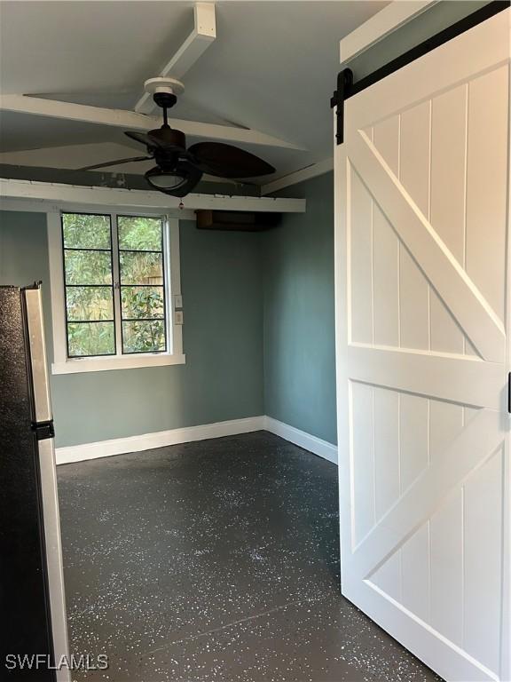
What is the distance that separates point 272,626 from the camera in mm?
2062

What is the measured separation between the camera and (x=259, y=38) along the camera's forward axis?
2393 mm

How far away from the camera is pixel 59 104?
289cm

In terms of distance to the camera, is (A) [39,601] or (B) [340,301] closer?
(A) [39,601]

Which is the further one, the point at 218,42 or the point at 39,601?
the point at 218,42

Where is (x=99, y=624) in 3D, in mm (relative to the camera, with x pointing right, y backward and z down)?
(-672, -2096, 1224)

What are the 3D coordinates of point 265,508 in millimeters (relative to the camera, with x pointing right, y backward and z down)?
(68, -3225, 1111)

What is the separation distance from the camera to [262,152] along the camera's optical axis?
3938mm

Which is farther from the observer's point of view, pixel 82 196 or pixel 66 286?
pixel 66 286

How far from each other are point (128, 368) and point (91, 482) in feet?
3.54

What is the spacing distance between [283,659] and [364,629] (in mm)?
388

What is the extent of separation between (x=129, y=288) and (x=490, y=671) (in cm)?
375

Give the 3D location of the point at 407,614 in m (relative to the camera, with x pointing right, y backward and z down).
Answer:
(0.59, -1.89, 1.07)

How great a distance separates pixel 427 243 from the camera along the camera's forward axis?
66.7 inches

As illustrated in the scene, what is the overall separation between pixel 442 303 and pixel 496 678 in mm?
1223

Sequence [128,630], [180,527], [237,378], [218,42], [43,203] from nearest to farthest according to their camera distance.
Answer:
[128,630] → [218,42] → [180,527] → [43,203] → [237,378]

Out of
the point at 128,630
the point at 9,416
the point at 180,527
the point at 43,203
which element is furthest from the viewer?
the point at 43,203

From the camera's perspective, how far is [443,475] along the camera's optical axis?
171 centimetres

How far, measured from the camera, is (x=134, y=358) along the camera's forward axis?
4418 mm

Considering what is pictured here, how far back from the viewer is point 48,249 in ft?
13.1

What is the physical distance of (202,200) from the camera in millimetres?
3721

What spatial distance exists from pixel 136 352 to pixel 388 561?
122 inches

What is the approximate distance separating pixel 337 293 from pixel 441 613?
1.30 metres
